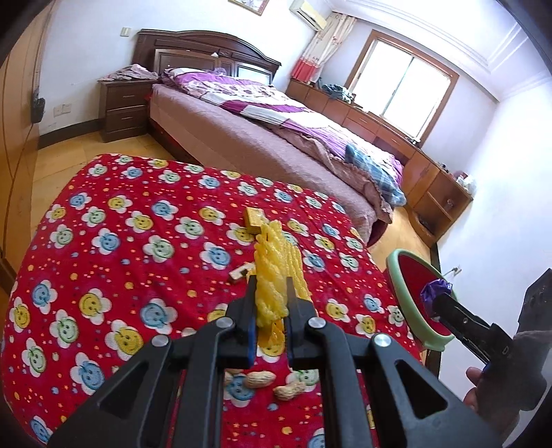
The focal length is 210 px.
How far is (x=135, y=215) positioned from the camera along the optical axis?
9.91 inches

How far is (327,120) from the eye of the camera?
2041 mm

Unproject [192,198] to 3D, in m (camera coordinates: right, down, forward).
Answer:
(-0.129, -0.046, 0.318)

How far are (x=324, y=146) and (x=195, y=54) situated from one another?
1.775 metres

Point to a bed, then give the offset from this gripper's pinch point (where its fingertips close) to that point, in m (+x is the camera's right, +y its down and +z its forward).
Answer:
(276, 130), offset (0.013, -0.576, 0.966)

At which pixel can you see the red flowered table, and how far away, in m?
[120, 241], 0.215 m

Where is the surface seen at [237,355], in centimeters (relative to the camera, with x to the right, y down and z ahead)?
(-1.2, 4.2, 6.1)

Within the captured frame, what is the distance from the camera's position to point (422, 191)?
2232 mm

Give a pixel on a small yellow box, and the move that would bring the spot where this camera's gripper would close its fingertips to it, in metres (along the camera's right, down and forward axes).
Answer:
[253, 221], offset (-0.029, -0.045, 0.180)

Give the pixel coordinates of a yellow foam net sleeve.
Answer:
(276,268)

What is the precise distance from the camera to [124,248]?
21.1 cm

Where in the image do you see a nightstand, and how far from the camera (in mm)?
[124, 107], 1175 mm

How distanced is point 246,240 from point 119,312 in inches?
7.71

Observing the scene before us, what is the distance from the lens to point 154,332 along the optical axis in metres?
0.163

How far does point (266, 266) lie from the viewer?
0.100 meters

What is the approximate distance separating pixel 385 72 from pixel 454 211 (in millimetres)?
2491

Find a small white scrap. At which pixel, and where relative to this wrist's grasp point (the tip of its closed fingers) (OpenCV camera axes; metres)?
[239,272], offset (-0.041, 0.019, 0.118)

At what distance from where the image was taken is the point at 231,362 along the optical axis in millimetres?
60

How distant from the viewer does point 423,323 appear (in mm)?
261

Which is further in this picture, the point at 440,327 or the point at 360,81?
the point at 360,81

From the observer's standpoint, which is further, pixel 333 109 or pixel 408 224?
pixel 333 109

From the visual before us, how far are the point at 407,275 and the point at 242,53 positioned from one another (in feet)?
9.124

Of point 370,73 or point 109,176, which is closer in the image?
point 109,176
